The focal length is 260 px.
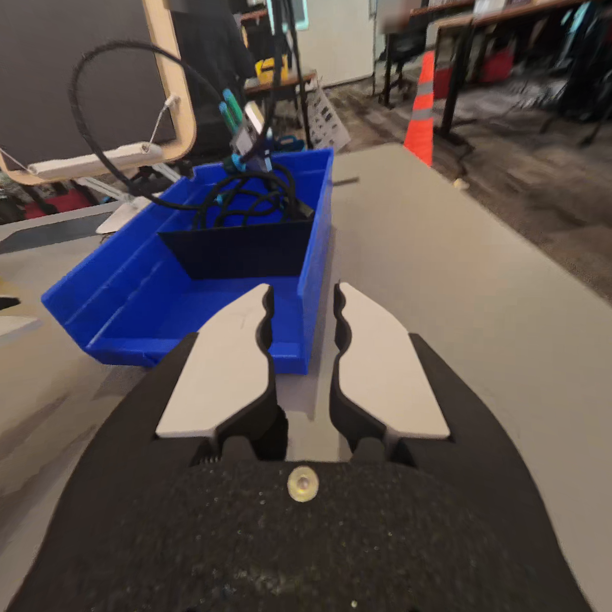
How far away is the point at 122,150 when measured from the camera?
0.397m

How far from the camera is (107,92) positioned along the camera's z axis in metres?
0.386

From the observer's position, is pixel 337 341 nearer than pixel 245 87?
Yes

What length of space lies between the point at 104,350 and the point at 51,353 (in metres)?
0.158

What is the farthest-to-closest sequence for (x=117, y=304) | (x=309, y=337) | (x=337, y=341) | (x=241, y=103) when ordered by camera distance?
(x=241, y=103), (x=117, y=304), (x=309, y=337), (x=337, y=341)

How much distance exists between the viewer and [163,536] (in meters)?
0.043

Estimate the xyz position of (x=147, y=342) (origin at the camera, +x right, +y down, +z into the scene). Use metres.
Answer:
(-0.134, 0.031, 0.217)

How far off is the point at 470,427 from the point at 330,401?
0.037 m

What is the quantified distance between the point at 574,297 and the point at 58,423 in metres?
0.499

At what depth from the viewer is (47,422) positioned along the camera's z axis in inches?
9.58

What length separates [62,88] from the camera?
388mm

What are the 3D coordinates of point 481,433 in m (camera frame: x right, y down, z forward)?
(0.042, 0.031, 0.062)

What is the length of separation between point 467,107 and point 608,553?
4.068 meters

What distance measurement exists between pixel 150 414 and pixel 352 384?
0.054m

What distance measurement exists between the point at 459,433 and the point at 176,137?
0.511 metres

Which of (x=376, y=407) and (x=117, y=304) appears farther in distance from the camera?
(x=117, y=304)

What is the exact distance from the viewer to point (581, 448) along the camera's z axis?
0.163 m

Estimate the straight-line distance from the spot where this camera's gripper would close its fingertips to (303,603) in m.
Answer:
0.119

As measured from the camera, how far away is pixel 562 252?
3.862 ft

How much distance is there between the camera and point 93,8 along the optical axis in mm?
369

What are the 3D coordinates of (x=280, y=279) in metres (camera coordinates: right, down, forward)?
(-0.033, -0.034, 0.327)

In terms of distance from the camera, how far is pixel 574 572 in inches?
5.12

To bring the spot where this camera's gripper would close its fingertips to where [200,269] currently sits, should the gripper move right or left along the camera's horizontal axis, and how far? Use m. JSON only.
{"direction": "left", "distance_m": 0.138}

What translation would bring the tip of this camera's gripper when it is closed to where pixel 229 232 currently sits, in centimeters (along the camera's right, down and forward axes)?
(-8.3, -7.1, 13.9)

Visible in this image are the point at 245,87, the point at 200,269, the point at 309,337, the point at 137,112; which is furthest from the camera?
the point at 245,87

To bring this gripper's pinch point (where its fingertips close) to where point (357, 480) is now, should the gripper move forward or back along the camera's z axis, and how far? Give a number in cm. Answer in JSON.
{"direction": "back", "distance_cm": 9.4}

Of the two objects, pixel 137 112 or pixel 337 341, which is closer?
pixel 337 341
